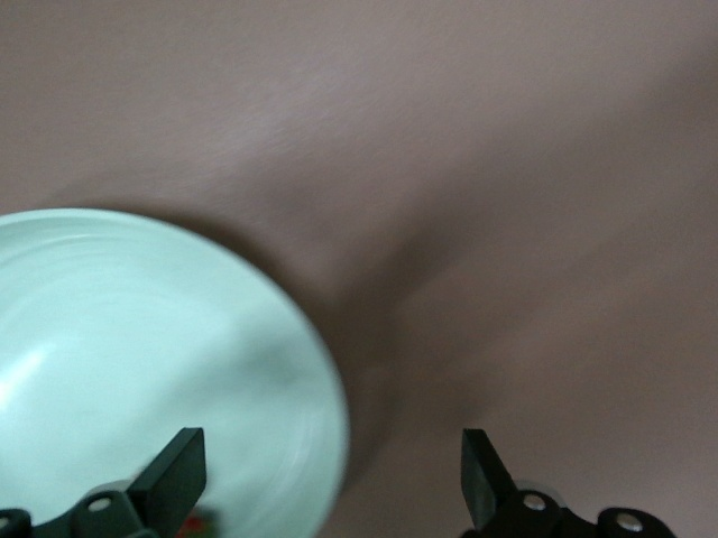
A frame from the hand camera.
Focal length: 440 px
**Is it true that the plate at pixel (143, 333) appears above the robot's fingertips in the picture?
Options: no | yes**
yes

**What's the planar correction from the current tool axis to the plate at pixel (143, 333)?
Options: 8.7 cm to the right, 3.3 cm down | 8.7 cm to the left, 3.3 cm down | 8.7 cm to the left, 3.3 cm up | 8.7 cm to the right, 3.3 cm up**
8.7 cm to the left, 3.3 cm up

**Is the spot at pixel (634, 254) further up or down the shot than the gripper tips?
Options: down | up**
up

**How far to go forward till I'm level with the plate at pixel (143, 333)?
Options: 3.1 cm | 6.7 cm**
3.1 cm

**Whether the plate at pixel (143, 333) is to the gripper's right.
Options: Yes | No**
No

